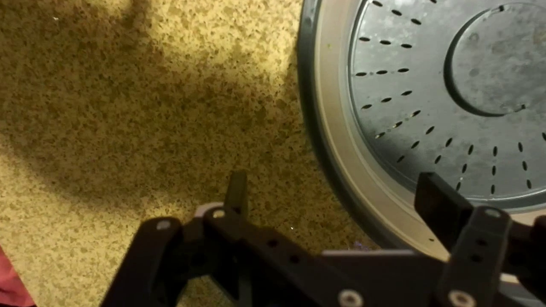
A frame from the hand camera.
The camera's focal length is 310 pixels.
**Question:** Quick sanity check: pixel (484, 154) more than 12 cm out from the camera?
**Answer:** Yes.

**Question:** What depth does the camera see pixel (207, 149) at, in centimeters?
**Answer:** 27.7

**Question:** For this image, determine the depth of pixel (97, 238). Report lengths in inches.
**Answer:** 12.6

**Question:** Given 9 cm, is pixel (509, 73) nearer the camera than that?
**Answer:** No.

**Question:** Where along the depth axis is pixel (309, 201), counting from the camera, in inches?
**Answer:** 10.6

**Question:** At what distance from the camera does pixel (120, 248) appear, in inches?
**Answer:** 12.5

